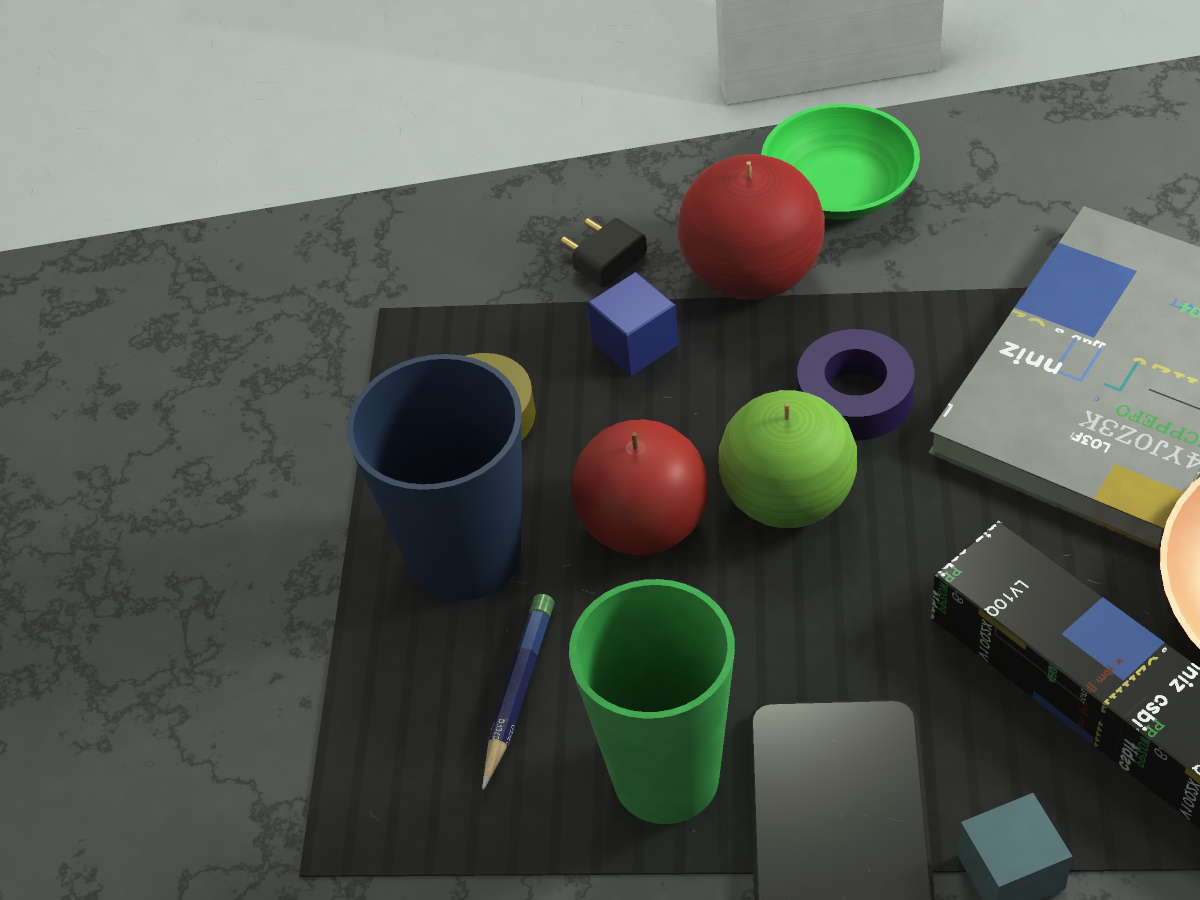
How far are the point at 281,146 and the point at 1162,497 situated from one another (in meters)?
1.810

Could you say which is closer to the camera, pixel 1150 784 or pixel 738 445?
pixel 1150 784

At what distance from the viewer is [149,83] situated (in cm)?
268.5

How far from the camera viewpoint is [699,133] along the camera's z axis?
253.3cm

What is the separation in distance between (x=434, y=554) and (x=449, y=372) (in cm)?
8.6

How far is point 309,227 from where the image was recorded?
115.6cm

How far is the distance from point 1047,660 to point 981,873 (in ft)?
0.336

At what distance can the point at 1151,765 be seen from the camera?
868mm

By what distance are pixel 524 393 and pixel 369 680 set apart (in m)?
0.177

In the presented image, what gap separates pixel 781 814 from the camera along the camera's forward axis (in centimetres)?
88.0

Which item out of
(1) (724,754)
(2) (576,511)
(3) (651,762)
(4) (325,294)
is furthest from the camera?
(4) (325,294)

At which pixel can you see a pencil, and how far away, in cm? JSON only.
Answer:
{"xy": [517, 682], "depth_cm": 93.3}

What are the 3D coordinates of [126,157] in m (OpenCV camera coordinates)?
(-0.617, -0.381, 2.594)

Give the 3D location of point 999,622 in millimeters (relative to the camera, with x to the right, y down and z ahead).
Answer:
(181, 78, 900)

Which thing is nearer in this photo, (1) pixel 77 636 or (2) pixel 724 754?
(2) pixel 724 754

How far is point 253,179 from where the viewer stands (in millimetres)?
2547

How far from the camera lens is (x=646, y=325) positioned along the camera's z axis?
104.1cm

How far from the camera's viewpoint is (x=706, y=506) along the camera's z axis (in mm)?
1002
